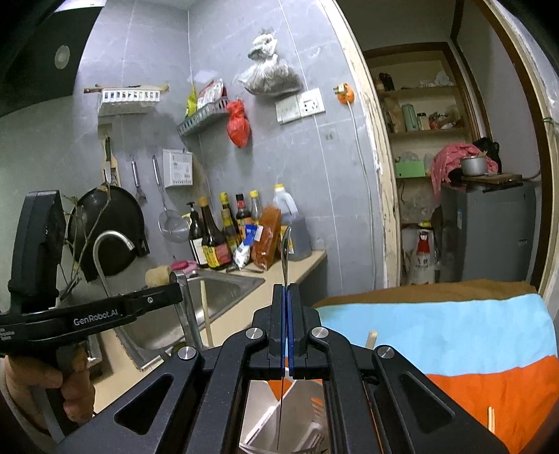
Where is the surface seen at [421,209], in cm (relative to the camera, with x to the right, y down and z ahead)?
(119.1, -22.4, 153.4)

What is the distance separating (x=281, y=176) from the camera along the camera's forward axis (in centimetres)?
74.5

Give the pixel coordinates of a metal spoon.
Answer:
[285,251]

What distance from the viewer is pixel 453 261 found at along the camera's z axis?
0.952 metres

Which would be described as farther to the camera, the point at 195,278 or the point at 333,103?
the point at 195,278

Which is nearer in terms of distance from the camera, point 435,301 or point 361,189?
point 435,301

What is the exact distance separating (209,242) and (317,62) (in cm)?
72.9

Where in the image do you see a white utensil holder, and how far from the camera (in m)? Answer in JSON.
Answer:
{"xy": [295, 414], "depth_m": 0.138}

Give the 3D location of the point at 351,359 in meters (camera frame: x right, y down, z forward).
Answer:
(0.024, 0.043, 0.062)

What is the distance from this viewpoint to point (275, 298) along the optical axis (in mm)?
106

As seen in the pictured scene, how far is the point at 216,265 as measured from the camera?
2.441ft

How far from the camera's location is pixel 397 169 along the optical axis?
57.89 inches

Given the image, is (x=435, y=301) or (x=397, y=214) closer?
(x=435, y=301)

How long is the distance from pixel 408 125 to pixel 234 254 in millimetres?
1713

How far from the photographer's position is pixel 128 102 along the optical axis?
0.511m

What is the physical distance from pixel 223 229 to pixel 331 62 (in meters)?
0.725

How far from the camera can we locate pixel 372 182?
59.1cm

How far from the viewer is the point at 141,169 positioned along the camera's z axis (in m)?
0.686

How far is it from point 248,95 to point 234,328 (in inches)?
31.09
